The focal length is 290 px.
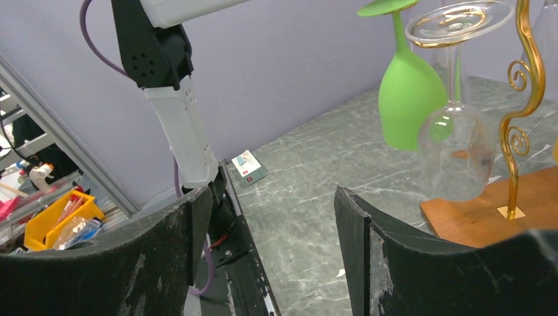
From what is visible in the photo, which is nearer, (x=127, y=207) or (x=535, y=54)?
(x=535, y=54)

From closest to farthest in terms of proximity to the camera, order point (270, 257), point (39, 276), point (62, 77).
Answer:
point (39, 276)
point (270, 257)
point (62, 77)

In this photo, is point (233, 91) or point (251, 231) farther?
point (233, 91)

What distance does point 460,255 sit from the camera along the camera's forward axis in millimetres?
43

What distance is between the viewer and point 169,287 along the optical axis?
0.09 m

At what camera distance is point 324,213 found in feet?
1.84

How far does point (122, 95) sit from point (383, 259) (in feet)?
2.55

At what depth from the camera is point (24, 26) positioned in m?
0.59

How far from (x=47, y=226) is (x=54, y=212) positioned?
0.04m

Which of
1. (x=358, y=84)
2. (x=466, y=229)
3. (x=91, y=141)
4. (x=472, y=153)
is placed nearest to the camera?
(x=472, y=153)

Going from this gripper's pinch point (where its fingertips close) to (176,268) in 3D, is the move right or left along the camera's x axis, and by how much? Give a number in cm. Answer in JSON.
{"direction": "left", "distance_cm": 3.2}

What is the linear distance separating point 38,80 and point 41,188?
696mm

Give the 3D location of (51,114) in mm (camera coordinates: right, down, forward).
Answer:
(-542, -97, 658)

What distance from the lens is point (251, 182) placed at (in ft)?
2.39

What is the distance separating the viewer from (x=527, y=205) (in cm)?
40.2

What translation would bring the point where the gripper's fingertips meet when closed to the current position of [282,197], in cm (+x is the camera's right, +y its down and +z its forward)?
(0.2, 7.3, 49.2)

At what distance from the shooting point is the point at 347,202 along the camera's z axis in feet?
0.38

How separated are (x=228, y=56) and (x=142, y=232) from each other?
2.411 ft

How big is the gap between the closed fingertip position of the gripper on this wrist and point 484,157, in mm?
223

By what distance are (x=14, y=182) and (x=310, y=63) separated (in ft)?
4.31

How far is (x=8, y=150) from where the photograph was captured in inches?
30.55

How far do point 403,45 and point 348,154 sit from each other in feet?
1.28

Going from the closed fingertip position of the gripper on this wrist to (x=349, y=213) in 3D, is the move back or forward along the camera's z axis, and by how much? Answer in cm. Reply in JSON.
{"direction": "back", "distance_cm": 3.5}

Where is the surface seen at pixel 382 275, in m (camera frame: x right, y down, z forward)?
(0.027, 0.032, 0.077)

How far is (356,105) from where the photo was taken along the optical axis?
86.4 cm

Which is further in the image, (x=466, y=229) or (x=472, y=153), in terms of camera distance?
(x=466, y=229)

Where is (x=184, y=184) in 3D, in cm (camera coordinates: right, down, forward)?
(-18.0, 5.1, 51.6)
